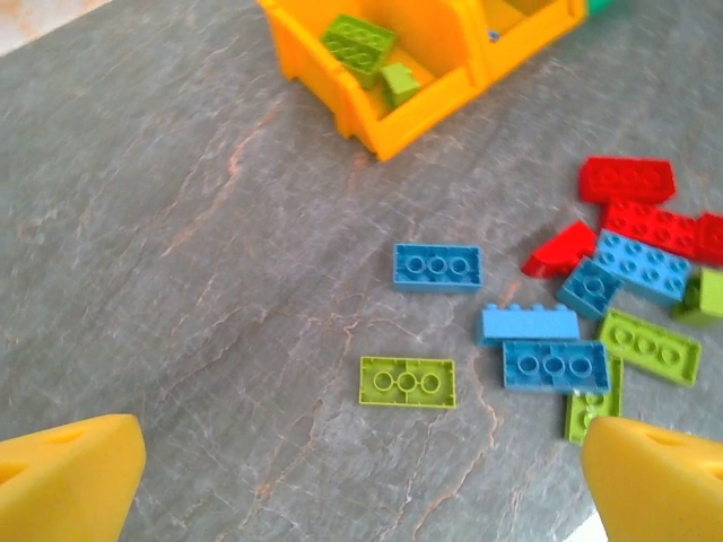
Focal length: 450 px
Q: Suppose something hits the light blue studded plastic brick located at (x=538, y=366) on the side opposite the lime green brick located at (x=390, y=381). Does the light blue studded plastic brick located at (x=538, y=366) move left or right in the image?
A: left
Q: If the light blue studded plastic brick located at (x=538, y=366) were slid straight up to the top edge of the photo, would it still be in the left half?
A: no
